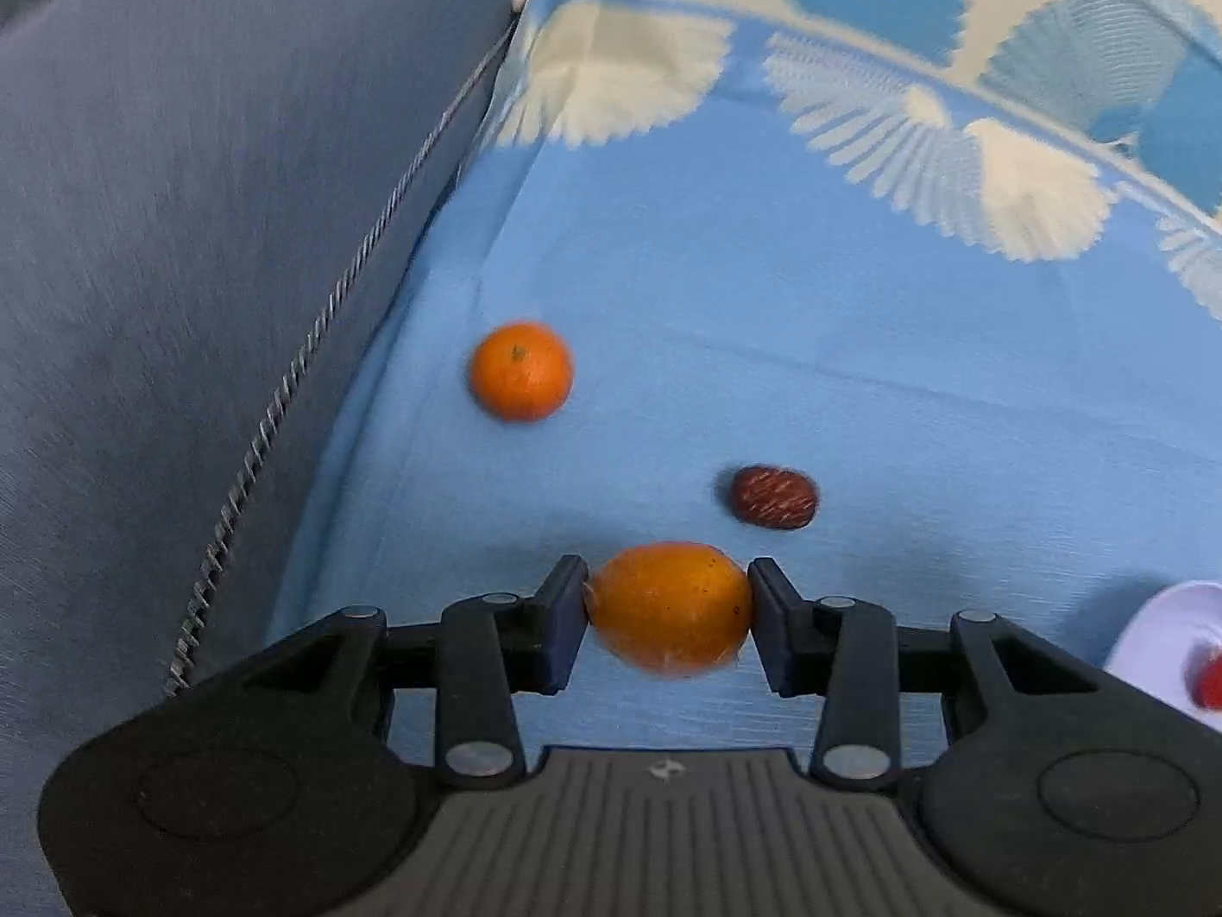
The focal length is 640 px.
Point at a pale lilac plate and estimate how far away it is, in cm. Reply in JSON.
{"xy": [1196, 621], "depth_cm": 22.8}
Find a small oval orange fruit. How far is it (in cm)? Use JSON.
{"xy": [669, 604], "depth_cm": 13.3}
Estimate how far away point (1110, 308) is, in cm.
33.8
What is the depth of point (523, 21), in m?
0.336
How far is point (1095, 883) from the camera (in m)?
0.035
